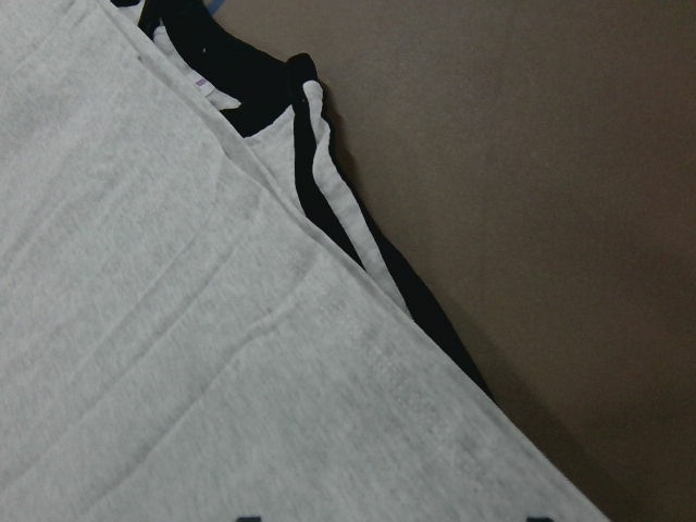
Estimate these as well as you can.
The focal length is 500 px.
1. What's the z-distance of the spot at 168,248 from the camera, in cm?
25.9 centimetres
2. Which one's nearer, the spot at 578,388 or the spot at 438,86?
The spot at 578,388
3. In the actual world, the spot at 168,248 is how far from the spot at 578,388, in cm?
19.9 centimetres
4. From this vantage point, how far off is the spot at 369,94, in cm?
23.1 centimetres
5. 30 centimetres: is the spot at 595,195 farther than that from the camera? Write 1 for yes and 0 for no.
0
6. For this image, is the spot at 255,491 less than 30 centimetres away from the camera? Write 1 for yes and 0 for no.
1
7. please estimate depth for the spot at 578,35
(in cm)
19.3 centimetres
